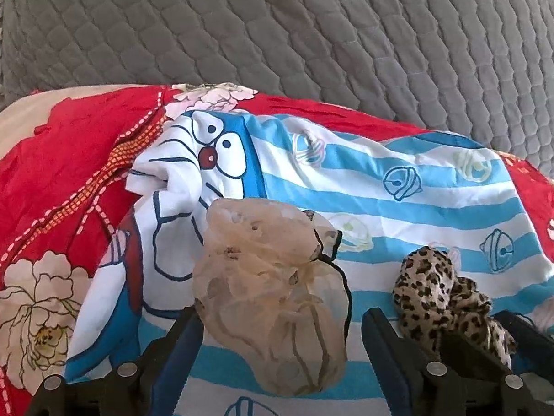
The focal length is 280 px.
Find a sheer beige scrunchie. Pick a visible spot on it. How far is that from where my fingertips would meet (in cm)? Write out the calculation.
Where the fingertips would meet: at (284, 311), depth ≈ 13.1 cm
Sheer beige scrunchie: at (276, 290), depth ≈ 10.5 cm
Forward = object depth - fingertip depth = 10.5 - 13.1 = -2.6 cm
Right of the fingertips ≈ -0.3 cm
Down from the fingertips ≈ -1.5 cm
Distance = sqrt(forward^2 + right^2 + down^2) = sqrt((-2.6)^2 + (-0.3)^2 + (-1.5)^2) = 3.0 cm
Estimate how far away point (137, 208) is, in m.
0.127
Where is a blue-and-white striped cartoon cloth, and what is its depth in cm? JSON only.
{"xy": [403, 198], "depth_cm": 22.4}
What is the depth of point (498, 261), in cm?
19.5
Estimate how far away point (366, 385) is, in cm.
13.4
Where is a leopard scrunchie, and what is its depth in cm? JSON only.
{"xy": [450, 294], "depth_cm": 15.1}
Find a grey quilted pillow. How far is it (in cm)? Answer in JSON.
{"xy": [289, 15], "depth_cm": 31.2}
